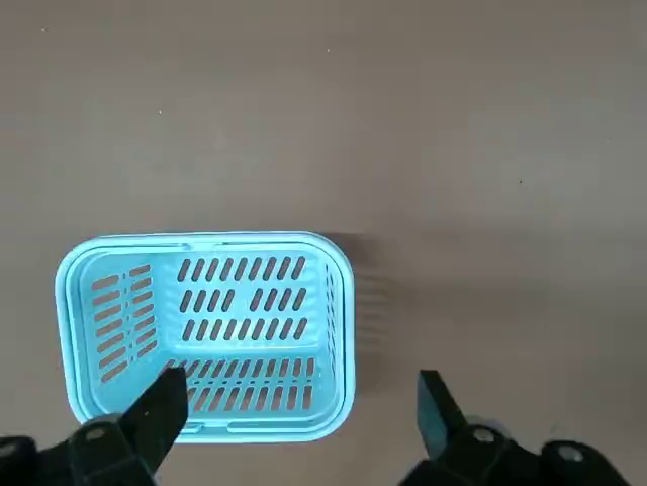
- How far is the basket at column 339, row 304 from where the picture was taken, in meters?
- The camera is 0.428 meters from the basket at column 339, row 304.
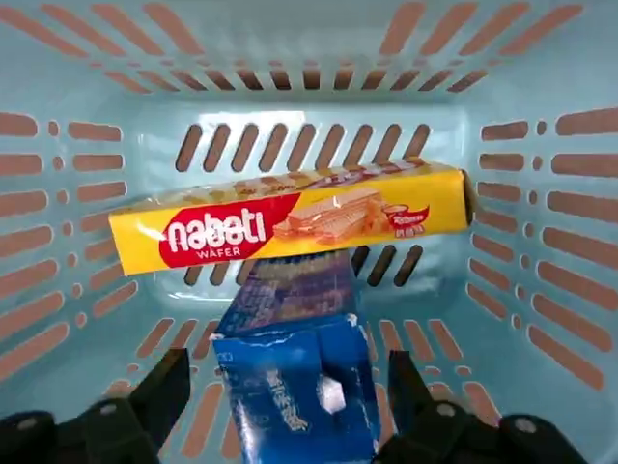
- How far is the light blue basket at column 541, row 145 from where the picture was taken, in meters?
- The camera is 0.204 meters from the light blue basket at column 541, row 145.
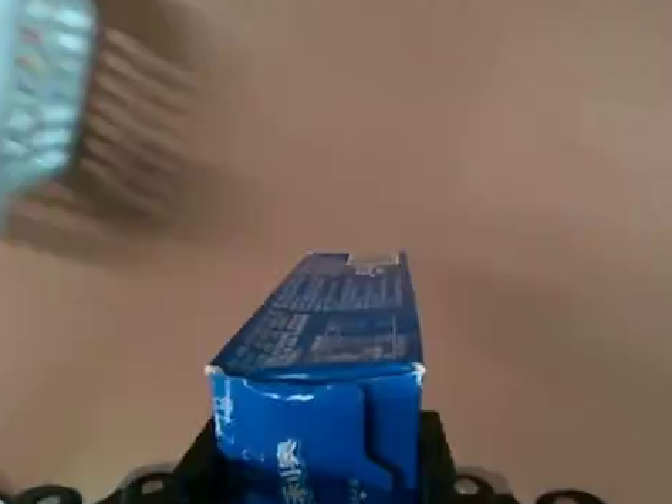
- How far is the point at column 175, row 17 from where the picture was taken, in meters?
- The camera is 0.472 meters from the point at column 175, row 17.
